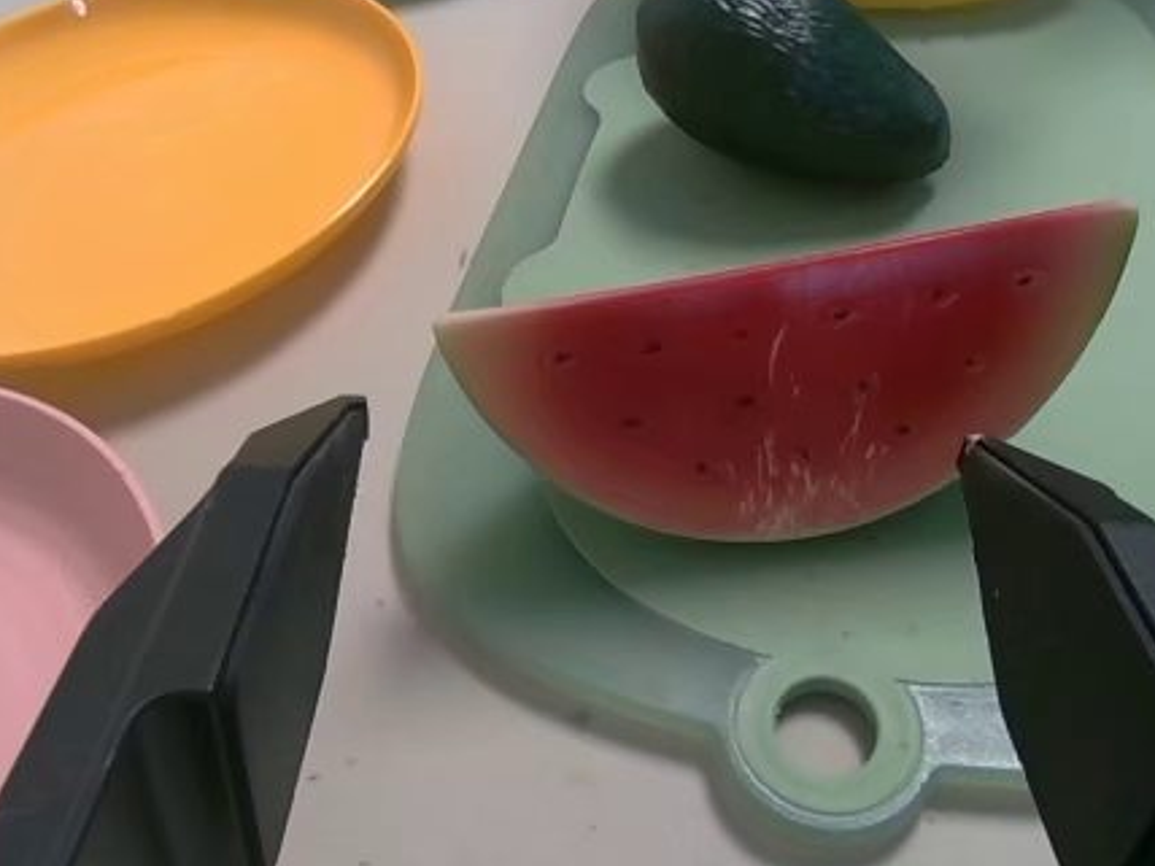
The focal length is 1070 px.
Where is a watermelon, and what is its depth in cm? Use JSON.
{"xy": [789, 395], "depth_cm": 18.1}
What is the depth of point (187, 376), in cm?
25.9
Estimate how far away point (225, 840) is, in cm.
8.6
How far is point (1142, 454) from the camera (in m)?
0.21
